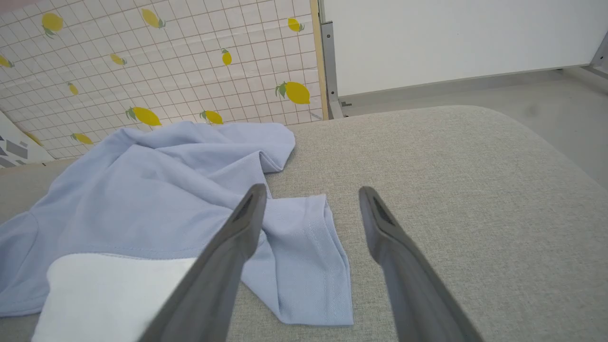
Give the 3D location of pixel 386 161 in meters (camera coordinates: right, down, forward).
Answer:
(0.100, -0.010, 0.286)

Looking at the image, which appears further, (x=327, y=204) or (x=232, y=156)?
(x=232, y=156)

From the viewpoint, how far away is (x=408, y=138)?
31.6 cm

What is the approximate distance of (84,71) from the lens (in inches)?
29.83

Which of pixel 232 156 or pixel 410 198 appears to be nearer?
pixel 410 198

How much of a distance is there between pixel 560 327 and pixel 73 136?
55.34 inches

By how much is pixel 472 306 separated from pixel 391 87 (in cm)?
100.2

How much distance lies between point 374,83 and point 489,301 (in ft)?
3.21

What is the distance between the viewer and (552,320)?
6.05 inches

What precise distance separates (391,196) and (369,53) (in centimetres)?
85.0

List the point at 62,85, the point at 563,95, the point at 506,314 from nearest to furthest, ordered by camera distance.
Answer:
1. the point at 506,314
2. the point at 62,85
3. the point at 563,95

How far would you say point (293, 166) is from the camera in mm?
296

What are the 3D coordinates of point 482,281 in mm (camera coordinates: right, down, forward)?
(137, 86, 176)

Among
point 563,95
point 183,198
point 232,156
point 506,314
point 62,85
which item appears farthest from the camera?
point 563,95

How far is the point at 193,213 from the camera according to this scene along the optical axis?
237 millimetres

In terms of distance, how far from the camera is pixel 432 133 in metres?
0.32

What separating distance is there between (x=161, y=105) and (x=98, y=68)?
0.710 feet

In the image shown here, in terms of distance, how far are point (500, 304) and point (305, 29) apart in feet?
2.45

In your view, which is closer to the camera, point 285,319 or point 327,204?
point 285,319

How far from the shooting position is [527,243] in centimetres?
19.6

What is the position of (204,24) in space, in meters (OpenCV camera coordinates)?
(-0.295, -0.429, 0.678)

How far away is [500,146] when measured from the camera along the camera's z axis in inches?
11.54

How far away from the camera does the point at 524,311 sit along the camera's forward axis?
15.9 centimetres
